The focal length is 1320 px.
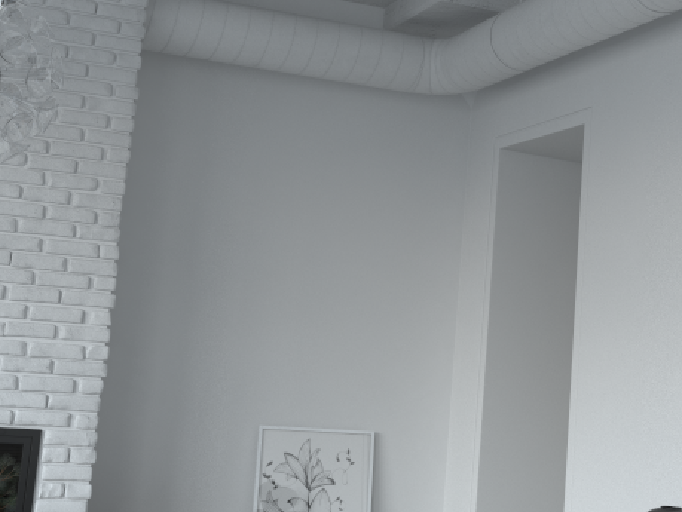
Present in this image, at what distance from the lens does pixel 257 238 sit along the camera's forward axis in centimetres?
706

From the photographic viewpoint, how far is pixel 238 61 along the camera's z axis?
670cm

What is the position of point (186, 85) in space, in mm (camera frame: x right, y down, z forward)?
(-812, -902, 6981)

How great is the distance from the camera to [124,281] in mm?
6830

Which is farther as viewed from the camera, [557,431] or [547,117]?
[557,431]

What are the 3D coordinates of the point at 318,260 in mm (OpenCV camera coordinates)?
(-117, 21, 7167)

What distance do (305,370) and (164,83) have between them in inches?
66.4

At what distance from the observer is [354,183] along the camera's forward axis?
725 cm

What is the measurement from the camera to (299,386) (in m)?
7.10

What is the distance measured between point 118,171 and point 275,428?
5.42ft

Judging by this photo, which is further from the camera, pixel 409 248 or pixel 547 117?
pixel 409 248

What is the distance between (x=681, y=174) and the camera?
537 centimetres

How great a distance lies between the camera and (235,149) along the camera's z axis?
23.1 feet

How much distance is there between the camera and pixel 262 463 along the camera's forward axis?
6.97m

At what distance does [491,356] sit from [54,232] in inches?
93.2

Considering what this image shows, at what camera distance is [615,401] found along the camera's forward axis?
225 inches

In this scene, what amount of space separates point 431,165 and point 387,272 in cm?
66

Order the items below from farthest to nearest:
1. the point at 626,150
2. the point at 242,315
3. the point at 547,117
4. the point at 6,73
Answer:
the point at 242,315 → the point at 547,117 → the point at 626,150 → the point at 6,73

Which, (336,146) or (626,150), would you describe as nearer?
(626,150)

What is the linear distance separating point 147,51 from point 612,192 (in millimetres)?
2585

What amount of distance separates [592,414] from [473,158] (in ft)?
6.61

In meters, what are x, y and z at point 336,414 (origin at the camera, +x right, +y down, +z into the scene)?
(-0.02, 0.84, 7.16)

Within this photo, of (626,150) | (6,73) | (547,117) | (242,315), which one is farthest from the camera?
(242,315)
